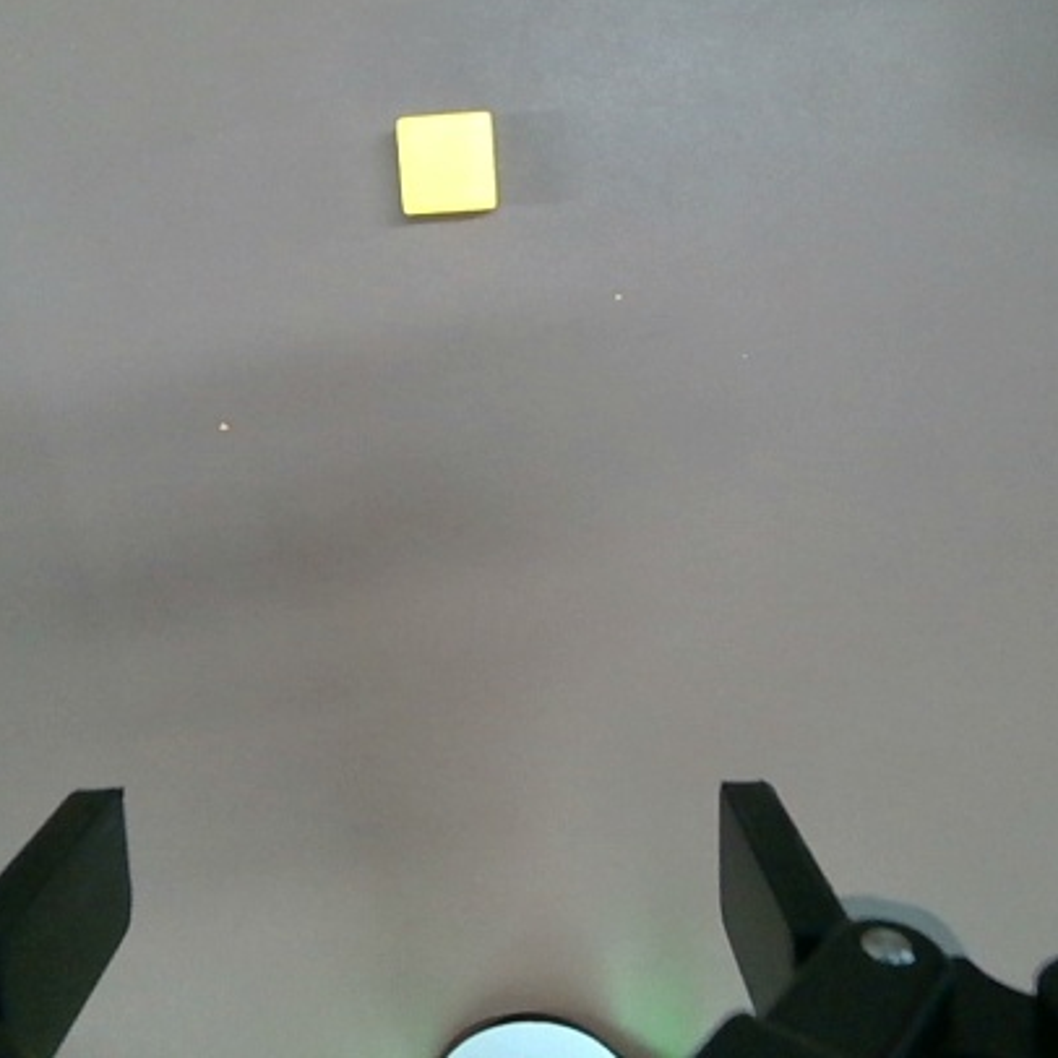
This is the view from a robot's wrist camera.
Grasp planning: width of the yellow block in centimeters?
about 5.0 centimetres
